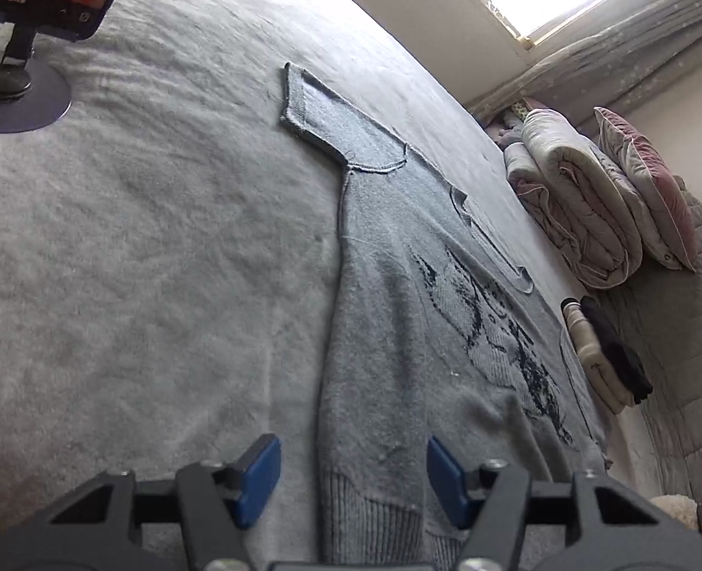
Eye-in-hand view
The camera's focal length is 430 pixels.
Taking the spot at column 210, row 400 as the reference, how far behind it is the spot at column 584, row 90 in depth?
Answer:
200 cm
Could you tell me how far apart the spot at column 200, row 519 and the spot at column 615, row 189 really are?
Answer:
134 cm
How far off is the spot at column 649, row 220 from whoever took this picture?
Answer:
111 cm
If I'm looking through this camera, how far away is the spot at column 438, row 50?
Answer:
227 cm
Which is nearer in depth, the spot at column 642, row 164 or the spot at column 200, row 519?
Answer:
the spot at column 200, row 519
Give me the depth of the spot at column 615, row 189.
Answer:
108 cm
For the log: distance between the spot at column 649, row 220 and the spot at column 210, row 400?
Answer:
139 cm
